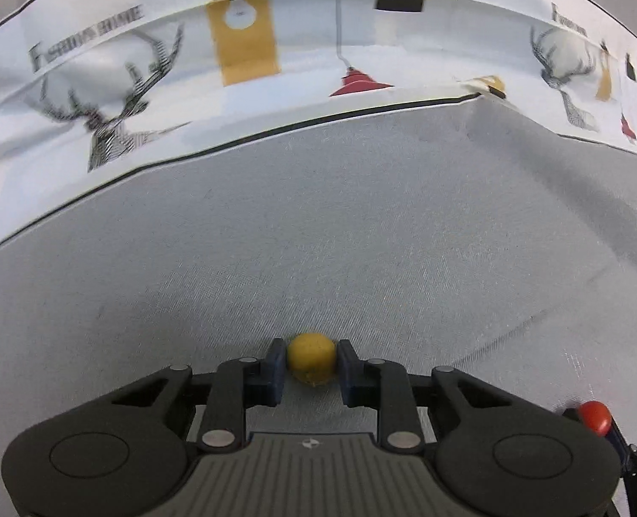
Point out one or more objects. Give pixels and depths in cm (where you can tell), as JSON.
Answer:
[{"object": "grey cloth", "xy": [322, 250], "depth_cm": 19.3}, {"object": "white printed cloth", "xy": [280, 93], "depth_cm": 26.7}, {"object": "small yellow fruit", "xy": [312, 357], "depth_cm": 13.5}, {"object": "tomato", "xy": [595, 416]}]

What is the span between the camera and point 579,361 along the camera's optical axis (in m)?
0.16

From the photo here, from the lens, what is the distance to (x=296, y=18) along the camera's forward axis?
24.9 cm

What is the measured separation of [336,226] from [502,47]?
362 millimetres

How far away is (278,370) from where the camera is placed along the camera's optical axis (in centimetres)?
10.7

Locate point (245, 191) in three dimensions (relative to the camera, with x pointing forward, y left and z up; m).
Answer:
(0.212, 0.050, 0.047)

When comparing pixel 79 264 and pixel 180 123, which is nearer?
pixel 79 264

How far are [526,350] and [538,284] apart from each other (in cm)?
5.4

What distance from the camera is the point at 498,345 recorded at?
16.7 centimetres

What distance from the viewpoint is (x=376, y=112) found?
240 millimetres

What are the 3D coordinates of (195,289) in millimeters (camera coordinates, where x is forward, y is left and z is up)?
(178, 73, -18)

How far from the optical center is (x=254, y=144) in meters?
0.23

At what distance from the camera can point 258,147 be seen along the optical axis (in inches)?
9.06

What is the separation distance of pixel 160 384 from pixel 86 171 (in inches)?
10.00

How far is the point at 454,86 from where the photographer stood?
250 mm

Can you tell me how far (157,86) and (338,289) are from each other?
277 millimetres

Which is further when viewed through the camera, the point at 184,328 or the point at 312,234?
the point at 312,234

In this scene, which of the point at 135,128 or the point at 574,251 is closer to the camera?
the point at 574,251
